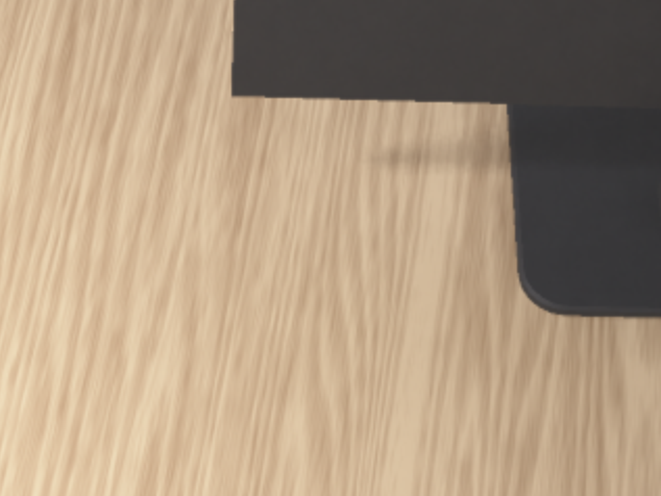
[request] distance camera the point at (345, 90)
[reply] 101.4 cm
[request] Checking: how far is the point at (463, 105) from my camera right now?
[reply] 113.4 cm
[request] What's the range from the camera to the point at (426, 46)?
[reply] 98.0 cm
